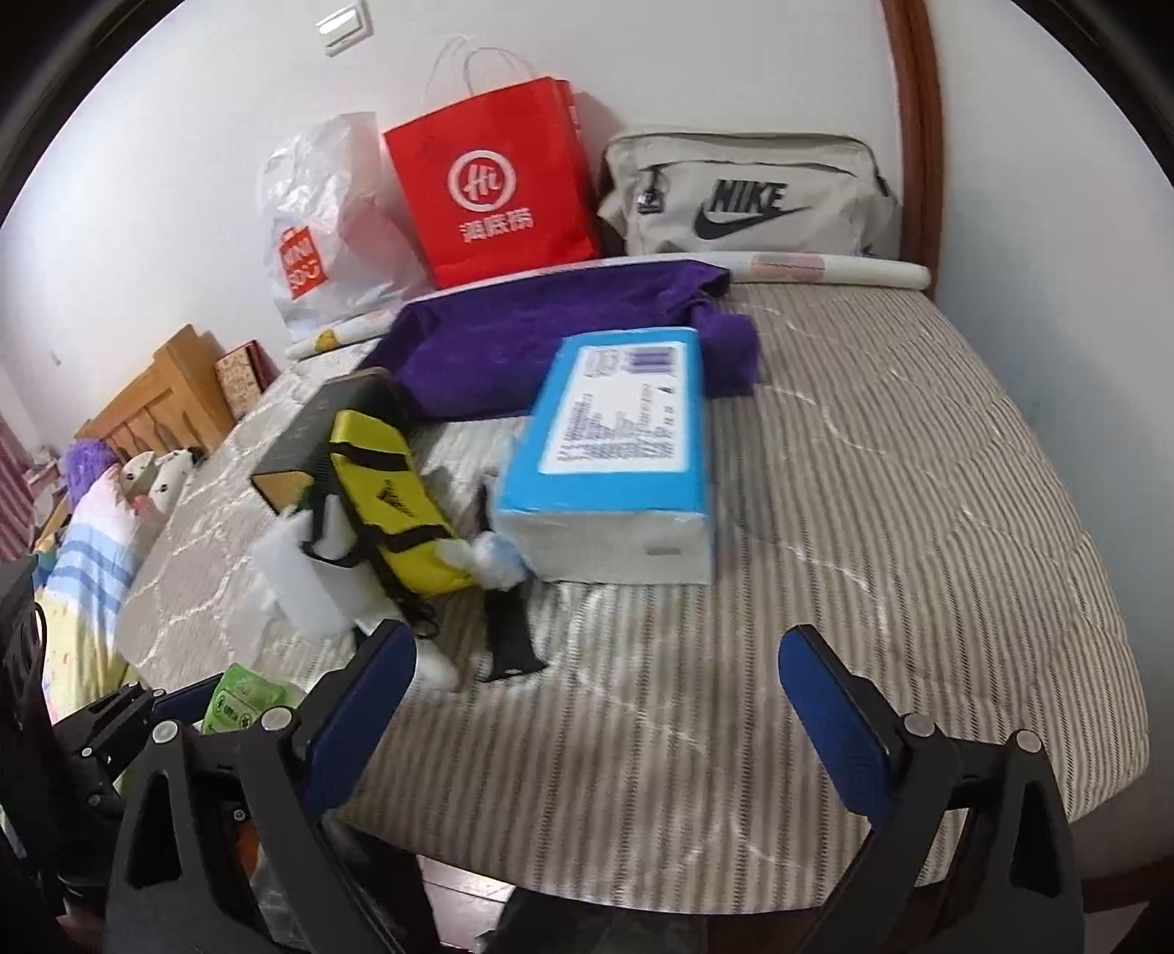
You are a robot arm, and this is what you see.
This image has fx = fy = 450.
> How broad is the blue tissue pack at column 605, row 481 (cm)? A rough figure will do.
9cm.
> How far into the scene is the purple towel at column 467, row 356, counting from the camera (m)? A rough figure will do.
0.42m.
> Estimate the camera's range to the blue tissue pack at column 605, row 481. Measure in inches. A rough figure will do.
7in.
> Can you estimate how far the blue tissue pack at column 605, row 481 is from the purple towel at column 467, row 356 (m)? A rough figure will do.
0.30m.
